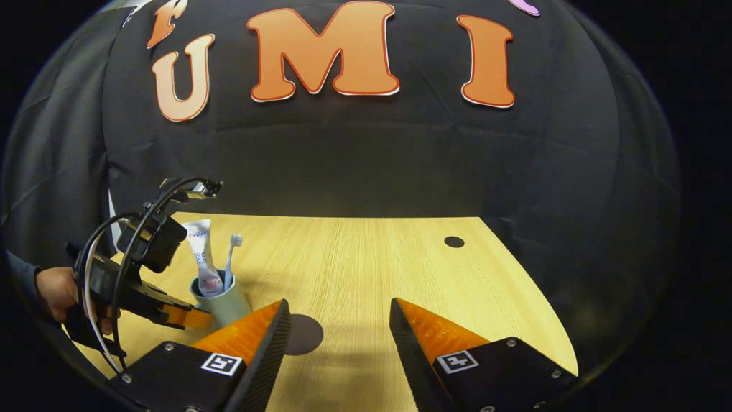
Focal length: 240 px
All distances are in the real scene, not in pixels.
The vector from the point at (406, 79) to the point at (289, 91) has a length of 29.1 cm.
The point at (152, 108) appears at a camera distance of 48.5 cm.
Between the point at (509, 277) and the point at (292, 106), the one that lies farther from the camera is the point at (292, 106).
Between the point at (209, 213) and the point at (406, 79), the one that lies farther from the camera is the point at (209, 213).
The point at (401, 264) sits 47.7 cm from the camera.
The direct distance between the point at (509, 277) and the point at (209, 213) works out to 95.1 cm.
The point at (289, 91) sits 49.6 cm from the camera.
